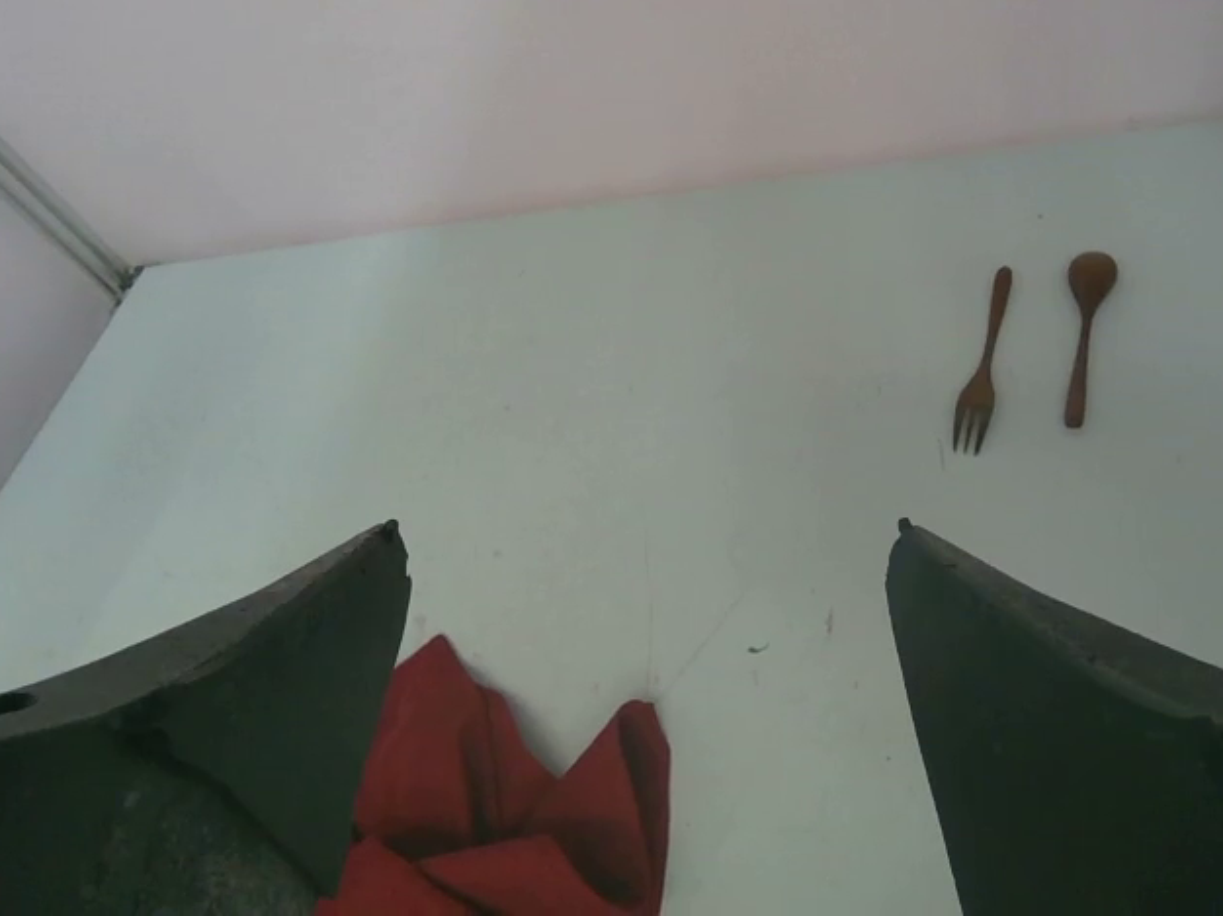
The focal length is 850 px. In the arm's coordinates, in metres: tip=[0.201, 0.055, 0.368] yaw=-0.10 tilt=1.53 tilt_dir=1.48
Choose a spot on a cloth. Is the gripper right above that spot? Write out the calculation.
Cloth: pixel (454, 866)
Where the gripper would land: (838, 880)
Error right in the picture ≈ -0.187 m
Error up in the picture ≈ 0.007 m
Picture right, in the arm's axes = (cos(yaw), sin(yaw)) = (cos(-0.10), sin(-0.10)) = (0.995, -0.100)
Picture up, in the arm's axes = (-sin(yaw), cos(yaw)) = (0.100, 0.995)
Move = error right * picture right + error up * picture up = -0.187 * (0.995, -0.100) + 0.007 * (0.100, 0.995) = (-0.185, 0.026) m
New position = tip + move = (0.201, 0.055) + (-0.185, 0.026) = (0.016, 0.081) m
Distance to move = sqrt((-0.185)^2 + 0.026^2) = 0.187 m
Lined up (within 0.02 m)? 0.187 >= 0.02, so no
